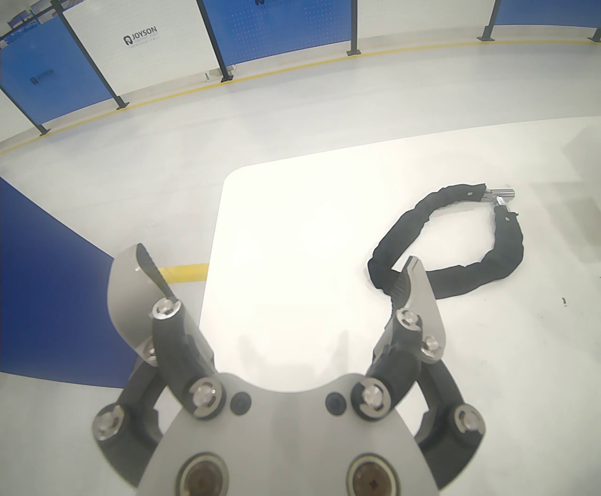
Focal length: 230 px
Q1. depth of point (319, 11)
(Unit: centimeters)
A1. 207 cm.

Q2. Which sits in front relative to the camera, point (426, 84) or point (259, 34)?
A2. Point (426, 84).

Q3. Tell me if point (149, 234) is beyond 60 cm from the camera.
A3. Yes.

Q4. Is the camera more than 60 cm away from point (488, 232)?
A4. No.

